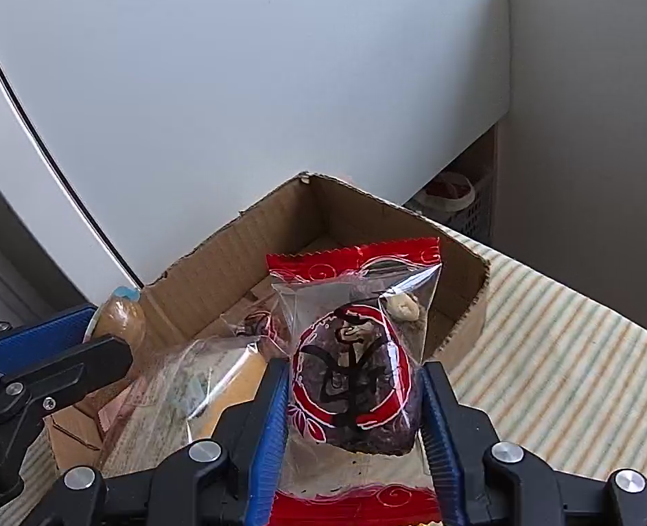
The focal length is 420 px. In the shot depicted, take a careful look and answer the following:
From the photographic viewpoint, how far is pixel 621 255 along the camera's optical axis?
619 mm

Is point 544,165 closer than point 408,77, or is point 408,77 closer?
point 408,77

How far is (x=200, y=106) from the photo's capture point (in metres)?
0.301

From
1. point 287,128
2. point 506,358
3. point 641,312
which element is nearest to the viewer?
point 506,358

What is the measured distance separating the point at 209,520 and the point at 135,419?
165 millimetres

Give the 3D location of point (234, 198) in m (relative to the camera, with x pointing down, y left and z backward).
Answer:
(-0.057, 0.078, -0.363)

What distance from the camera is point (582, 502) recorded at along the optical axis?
0.060 meters

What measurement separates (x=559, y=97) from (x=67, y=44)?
640 mm

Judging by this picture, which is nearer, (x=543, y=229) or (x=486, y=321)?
(x=486, y=321)

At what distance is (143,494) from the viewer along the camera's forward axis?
0.222 feet

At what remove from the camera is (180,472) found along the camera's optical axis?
0.070 m

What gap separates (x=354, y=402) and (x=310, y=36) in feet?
1.090

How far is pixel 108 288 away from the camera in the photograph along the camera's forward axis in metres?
0.302

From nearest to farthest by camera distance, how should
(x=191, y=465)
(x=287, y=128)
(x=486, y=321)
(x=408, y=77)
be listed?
(x=191, y=465), (x=486, y=321), (x=287, y=128), (x=408, y=77)

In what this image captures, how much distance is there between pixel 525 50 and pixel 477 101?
0.126 metres

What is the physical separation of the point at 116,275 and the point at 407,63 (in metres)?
0.369

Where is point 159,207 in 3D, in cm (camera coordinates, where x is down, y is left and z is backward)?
(-4.3, 13.0, -31.5)

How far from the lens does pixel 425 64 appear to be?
0.452 meters

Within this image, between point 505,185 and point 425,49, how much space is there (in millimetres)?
402

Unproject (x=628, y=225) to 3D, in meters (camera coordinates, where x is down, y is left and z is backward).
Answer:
(-0.064, -0.510, -0.574)

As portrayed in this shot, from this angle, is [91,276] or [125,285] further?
[125,285]

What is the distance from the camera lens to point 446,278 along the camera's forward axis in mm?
251

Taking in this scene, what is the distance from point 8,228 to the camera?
1.092ft
